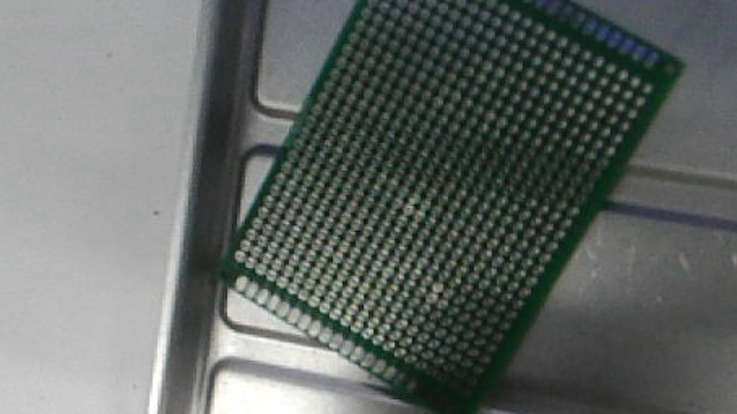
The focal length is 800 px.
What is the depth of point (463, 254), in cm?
15.7
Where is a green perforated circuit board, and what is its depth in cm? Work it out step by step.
Location: (476, 114)
Edge pixels: (310, 95), (575, 247)
Apparent size = √((575 − 310)² + (247 − 95)²) = 305 px
True size ≈ 6.0 cm
Distance = focal length × true size / apparent size = 800 × 6.0 / 305 = 15.7 cm
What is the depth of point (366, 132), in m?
0.158
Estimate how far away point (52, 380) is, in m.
0.178
